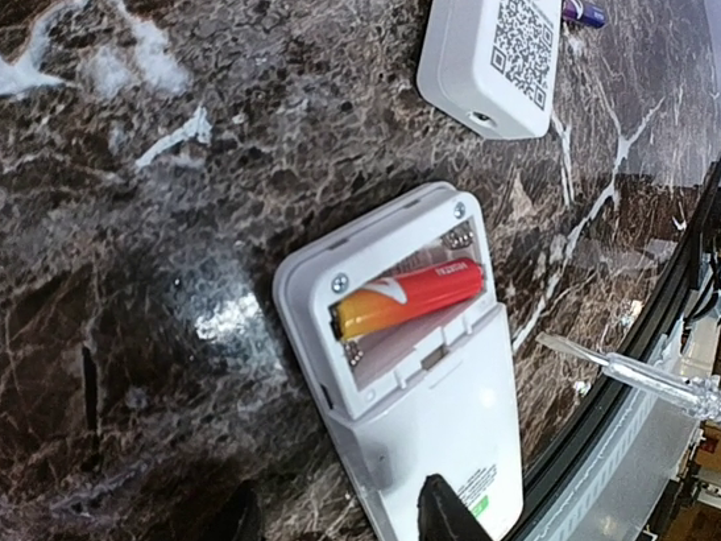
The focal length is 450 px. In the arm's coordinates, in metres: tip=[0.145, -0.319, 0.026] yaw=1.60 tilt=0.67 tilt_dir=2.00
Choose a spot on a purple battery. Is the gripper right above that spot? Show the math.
Purple battery: at (579, 12)
Where the gripper would land: (306, 466)
Error right in the picture ≈ 0.115 m
Error up in the picture ≈ 0.134 m
Picture right, in the arm's axes = (cos(yaw), sin(yaw)) = (cos(1.60), sin(1.60)) = (-0.029, 1.000)
Picture up, in the arm's axes = (-sin(yaw), cos(yaw)) = (-1.000, -0.029)
Move = error right × picture right + error up × picture up = 0.115 × (-0.029, 1.000) + 0.134 × (-1.000, -0.029) = (-0.137, 0.111) m
Target = tip + move = (0.145, -0.319) + (-0.137, 0.111) = (0.008, -0.208) m
Length of the move = √((-0.137)² + 0.111²) = 0.176 m
Lined up (within 0.02 m)? 0.176 ≥ 0.02, so no
